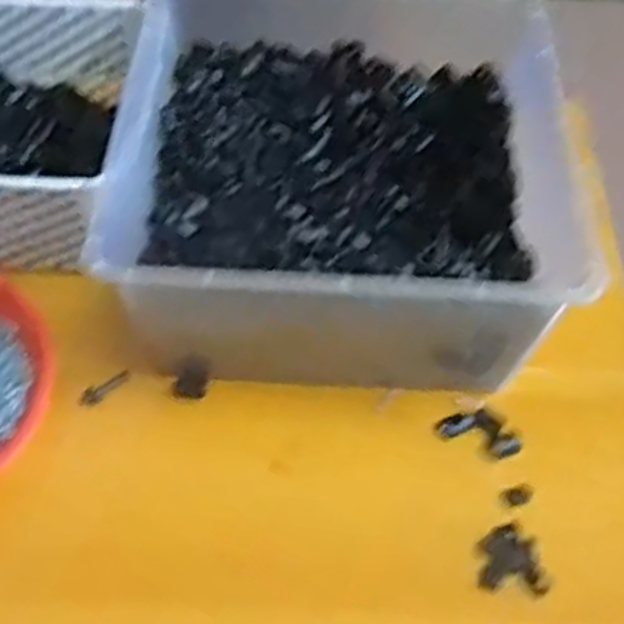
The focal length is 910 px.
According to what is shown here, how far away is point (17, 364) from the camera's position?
2.002ft

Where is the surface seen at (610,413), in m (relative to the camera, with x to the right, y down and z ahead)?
(0.198, 0.066, 0.612)

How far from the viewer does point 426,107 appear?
71.3cm

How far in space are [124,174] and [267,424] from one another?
7.55 inches

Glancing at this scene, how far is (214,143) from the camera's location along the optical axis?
678mm

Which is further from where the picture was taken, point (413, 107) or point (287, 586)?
point (413, 107)

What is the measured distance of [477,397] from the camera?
0.628m

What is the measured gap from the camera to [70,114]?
727 mm

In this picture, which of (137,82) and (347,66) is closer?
(137,82)

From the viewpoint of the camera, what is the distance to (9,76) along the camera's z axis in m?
0.739

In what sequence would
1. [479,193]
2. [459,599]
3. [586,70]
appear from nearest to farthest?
[459,599]
[479,193]
[586,70]

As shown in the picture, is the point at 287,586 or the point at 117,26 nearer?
the point at 287,586

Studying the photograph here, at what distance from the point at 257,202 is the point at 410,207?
12.1cm

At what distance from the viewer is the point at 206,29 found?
0.703 metres

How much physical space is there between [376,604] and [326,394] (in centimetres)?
13.7

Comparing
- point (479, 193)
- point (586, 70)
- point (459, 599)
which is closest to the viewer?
point (459, 599)

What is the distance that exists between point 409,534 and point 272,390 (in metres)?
0.130

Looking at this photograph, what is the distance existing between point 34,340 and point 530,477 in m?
0.341

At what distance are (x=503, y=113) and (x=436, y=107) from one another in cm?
5.3

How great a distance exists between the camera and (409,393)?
63.1 centimetres

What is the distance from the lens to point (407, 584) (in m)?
0.576

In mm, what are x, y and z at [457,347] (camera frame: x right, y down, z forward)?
(96, 23, 604)

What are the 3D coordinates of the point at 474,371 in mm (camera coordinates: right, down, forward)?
(111, 40, 628)
